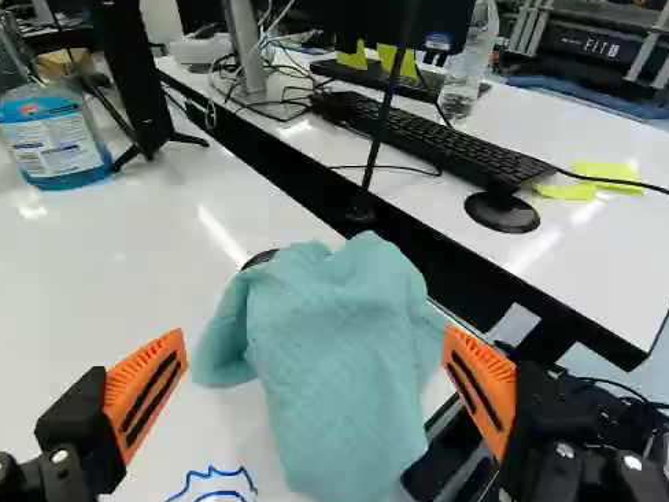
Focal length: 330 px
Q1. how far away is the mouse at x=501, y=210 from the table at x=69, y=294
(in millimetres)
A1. 499

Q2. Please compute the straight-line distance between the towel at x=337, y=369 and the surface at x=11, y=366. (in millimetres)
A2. 276

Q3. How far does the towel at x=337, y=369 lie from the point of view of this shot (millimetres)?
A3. 196

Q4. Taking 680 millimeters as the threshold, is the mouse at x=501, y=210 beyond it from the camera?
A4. Nope

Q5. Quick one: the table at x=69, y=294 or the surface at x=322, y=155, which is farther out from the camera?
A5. surface at x=322, y=155

